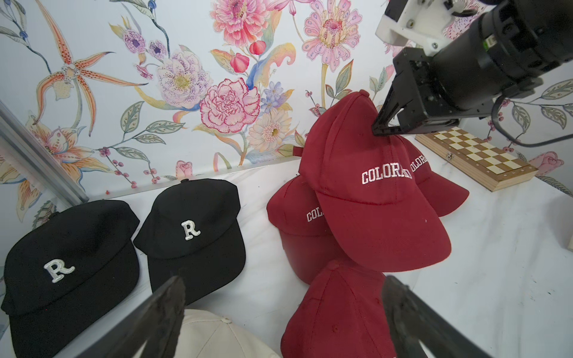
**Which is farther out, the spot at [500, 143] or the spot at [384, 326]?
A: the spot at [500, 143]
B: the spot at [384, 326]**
A: the spot at [500, 143]

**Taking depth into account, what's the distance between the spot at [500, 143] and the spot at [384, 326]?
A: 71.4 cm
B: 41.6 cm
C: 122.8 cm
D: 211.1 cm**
A: 71.4 cm

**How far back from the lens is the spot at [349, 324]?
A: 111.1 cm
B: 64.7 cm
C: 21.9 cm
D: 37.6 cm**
C: 21.9 cm

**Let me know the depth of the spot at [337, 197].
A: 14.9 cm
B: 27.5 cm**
B: 27.5 cm

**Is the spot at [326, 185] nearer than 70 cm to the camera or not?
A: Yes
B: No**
A: Yes

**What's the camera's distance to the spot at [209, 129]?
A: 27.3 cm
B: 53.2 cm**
B: 53.2 cm

